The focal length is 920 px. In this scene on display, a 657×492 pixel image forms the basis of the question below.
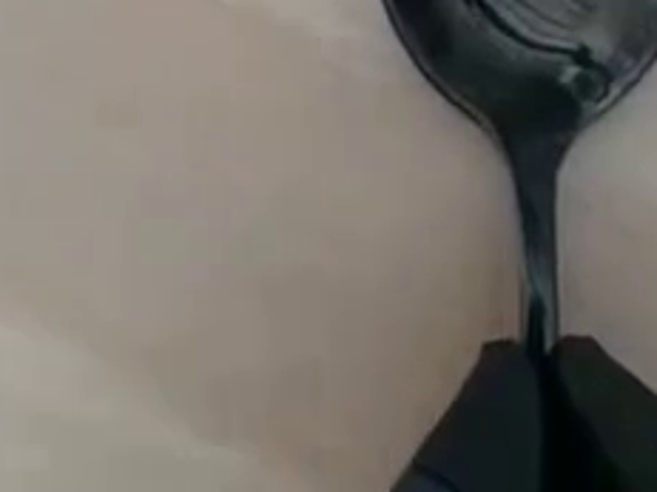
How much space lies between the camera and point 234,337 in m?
0.115

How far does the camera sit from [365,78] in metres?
0.115

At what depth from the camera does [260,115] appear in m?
0.117

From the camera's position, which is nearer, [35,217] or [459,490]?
[459,490]

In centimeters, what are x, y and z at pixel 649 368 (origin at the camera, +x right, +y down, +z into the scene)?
(3.9, 1.5, 10.7)

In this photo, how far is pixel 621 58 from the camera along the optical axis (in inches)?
4.01

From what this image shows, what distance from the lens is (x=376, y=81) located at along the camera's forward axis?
0.115 metres

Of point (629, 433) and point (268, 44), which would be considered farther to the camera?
point (268, 44)

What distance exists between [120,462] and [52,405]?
0.036 feet

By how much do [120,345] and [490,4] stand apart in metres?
0.060

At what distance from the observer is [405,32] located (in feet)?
0.343

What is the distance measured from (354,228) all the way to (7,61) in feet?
0.161

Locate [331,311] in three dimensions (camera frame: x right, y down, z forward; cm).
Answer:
(0.1, 0.8, 11.3)

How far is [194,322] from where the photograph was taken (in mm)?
116

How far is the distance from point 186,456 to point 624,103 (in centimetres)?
6.8

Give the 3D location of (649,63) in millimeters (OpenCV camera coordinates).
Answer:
(37, -21, 102)

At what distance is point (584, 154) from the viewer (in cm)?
11.0

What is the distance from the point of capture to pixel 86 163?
12.0 centimetres

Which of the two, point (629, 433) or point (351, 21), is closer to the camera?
point (629, 433)

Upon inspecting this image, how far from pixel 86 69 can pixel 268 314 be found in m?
0.039

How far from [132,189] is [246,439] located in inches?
1.33
